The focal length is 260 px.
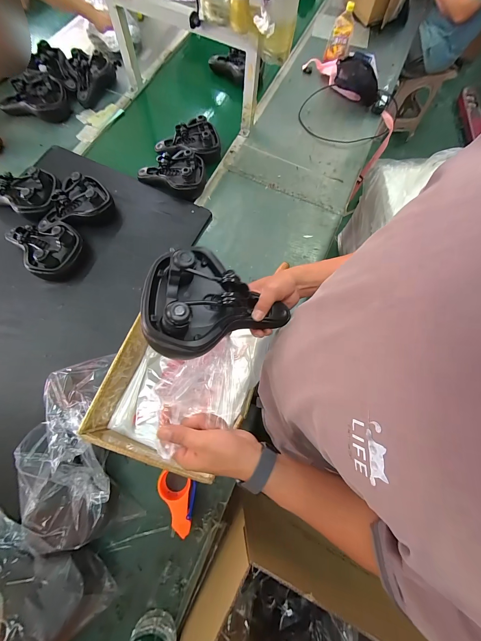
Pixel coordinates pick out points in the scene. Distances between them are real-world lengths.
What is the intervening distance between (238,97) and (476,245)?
148.6 centimetres

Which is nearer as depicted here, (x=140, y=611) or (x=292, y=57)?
(x=140, y=611)

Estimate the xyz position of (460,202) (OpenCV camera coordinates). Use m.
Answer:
(0.169, -0.091, 0.198)

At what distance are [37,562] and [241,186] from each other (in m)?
1.22

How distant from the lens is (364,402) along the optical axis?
213 mm

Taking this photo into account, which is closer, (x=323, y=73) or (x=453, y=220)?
(x=453, y=220)

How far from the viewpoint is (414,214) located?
0.778 ft

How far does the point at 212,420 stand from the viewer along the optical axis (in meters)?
0.38

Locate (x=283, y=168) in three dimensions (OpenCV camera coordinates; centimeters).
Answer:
(17.4, -61.5, 104.9)

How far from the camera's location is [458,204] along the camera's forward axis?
19.9cm

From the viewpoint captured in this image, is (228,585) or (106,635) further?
(106,635)

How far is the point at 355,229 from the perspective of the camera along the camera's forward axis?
4.967ft

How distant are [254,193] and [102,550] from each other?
1196mm

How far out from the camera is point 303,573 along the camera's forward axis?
1.717ft

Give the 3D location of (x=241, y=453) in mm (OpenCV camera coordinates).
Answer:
(1, 174, 339)

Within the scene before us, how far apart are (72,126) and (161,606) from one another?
1.68 m

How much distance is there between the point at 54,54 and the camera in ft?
3.58

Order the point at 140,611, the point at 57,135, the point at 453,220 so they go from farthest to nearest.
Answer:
the point at 57,135 → the point at 140,611 → the point at 453,220

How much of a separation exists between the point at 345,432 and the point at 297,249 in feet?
2.64

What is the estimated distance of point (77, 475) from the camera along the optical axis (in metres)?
0.60

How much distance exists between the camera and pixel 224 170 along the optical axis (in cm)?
102.7

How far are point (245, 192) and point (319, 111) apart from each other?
525mm

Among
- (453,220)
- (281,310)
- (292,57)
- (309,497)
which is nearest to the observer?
(453,220)
